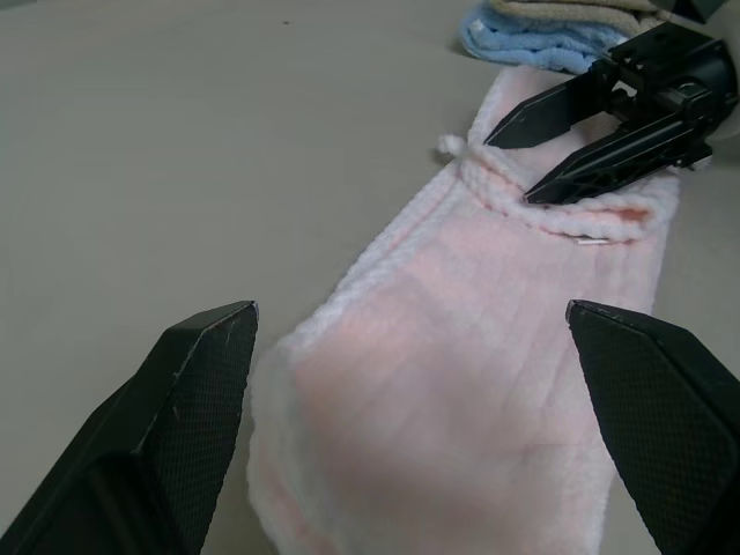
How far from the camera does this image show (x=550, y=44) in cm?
41.2

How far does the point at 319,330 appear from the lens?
16.3 centimetres

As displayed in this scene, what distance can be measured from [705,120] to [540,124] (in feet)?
0.257

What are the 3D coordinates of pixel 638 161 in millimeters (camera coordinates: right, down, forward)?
(126, -56, 211)

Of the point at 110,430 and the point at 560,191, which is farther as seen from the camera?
the point at 560,191

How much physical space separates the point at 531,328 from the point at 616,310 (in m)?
0.091

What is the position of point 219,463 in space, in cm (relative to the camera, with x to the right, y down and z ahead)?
(-2.5, 3.1, 7.7)

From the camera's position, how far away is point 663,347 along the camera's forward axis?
0.072 m

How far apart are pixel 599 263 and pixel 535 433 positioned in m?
0.098

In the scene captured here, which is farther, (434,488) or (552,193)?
(552,193)

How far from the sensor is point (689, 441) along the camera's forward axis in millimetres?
64

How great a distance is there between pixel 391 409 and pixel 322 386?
0.078 feet

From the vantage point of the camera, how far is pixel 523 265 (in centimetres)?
20.4

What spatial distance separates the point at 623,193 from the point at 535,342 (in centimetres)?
10.2

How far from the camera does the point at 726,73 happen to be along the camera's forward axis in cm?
20.3

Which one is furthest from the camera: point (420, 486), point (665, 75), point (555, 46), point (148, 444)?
point (555, 46)

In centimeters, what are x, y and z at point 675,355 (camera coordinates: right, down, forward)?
(4.8, 1.2, 7.0)

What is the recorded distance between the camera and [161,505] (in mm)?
60

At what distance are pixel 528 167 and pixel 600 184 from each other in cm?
4.3

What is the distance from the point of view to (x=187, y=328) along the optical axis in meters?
0.077

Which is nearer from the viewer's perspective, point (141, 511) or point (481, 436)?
point (141, 511)

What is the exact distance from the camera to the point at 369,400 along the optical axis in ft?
0.487

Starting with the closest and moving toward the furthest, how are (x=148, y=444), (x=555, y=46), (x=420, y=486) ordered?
1. (x=148, y=444)
2. (x=420, y=486)
3. (x=555, y=46)
